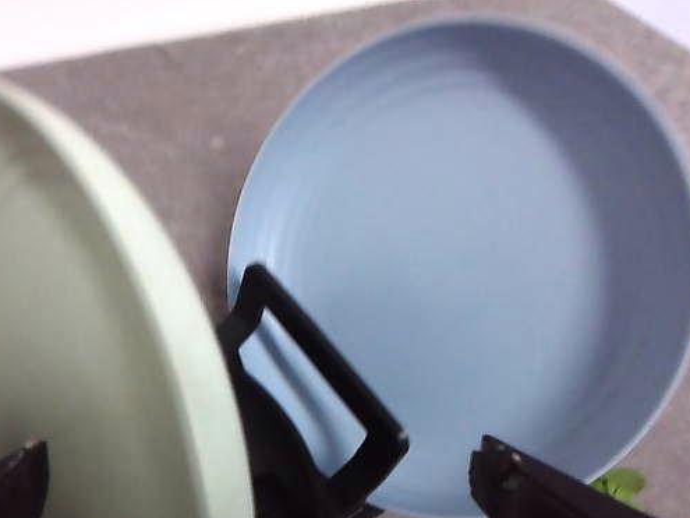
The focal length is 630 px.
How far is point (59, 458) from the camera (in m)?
0.166
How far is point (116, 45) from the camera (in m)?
0.524
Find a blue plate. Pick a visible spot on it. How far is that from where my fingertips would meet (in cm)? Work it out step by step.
Where the fingertips would meet: pixel (263, 459), depth ~ 13.3 cm
Blue plate: pixel (471, 198), depth ~ 26.9 cm
Ahead = object depth - fingertip depth = 26.9 - 13.3 = 13.6 cm
Right of the fingertips ~ 8.8 cm
Down from the fingertips ~ -8.3 cm
Distance = sqrt(ahead**2 + right**2 + down**2) = sqrt(13.6**2 + 8.8**2 + (-8.3)**2) = 18.2 cm
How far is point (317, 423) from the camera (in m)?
0.302
